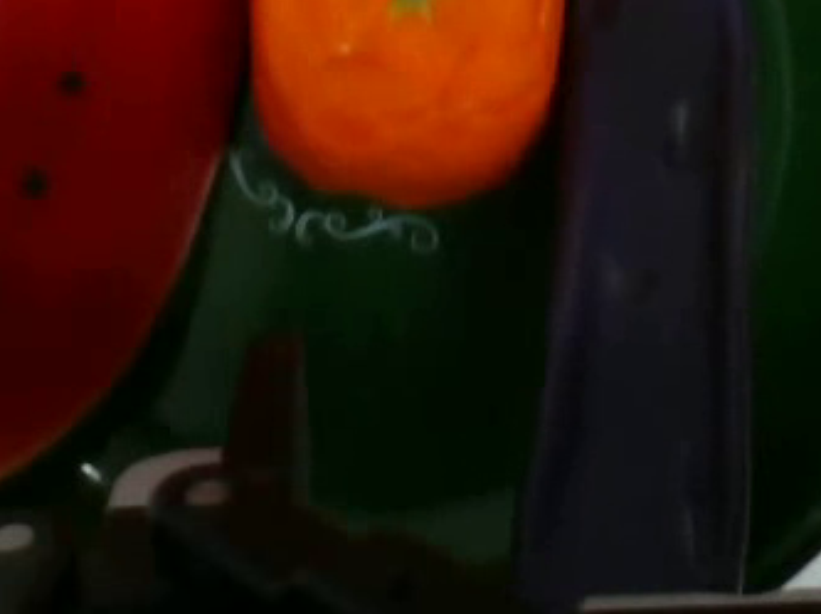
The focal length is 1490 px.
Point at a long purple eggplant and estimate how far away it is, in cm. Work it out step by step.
Location: (637, 499)
Edge pixels: (565, 131), (754, 147)
Span in pixels = sqrt((754 - 565)^2 + (147 - 131)^2) = 190 px
Physical span ≈ 3.0 cm
Distance = focal length * physical span / span in pixels = 1490 * 3.0 / 190 = 23.5 cm
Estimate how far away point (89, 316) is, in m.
0.252
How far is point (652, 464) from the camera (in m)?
0.223
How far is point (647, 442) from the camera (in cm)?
22.4
